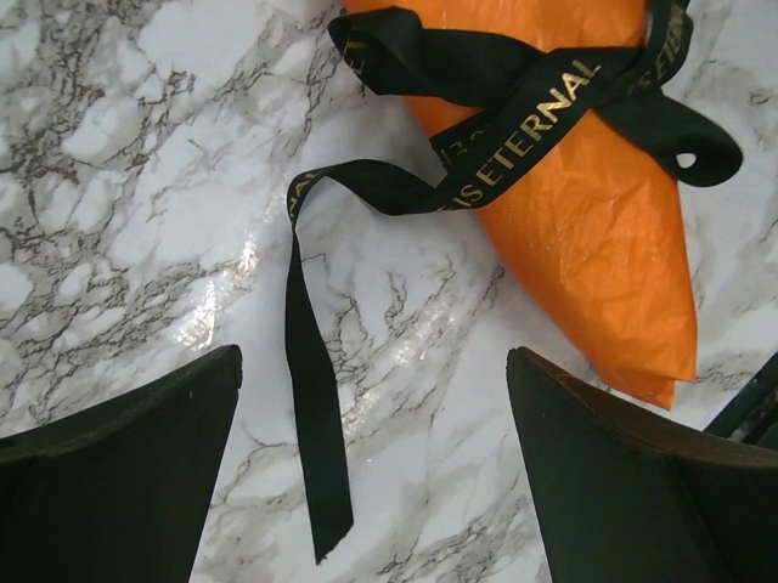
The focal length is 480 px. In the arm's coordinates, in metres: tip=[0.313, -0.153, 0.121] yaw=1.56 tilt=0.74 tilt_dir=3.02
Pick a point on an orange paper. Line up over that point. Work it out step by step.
Orange paper: pixel (587, 230)
Where the gripper would land: (360, 304)
Gap right in the picture: about 0.097 m
Gap up in the picture: about 0.039 m
Picture right, in the arm's axes = (cos(yaw), sin(yaw)) = (cos(1.56), sin(1.56)) = (0.011, 1.000)
Picture up, in the arm's axes = (-sin(yaw), cos(yaw)) = (-1.000, 0.011)
Move = gap right * picture right + gap up * picture up = 0.097 * (0.011, 1.000) + 0.039 * (-1.000, 0.011) = (-0.038, 0.097) m
New position = tip + move = (0.313, -0.153) + (-0.038, 0.097) = (0.275, -0.056) m
Distance to move = sqrt((-0.038)^2 + 0.097^2) = 0.104 m
Lined up already (within 0.02 m)? 0.104 >= 0.02, so no
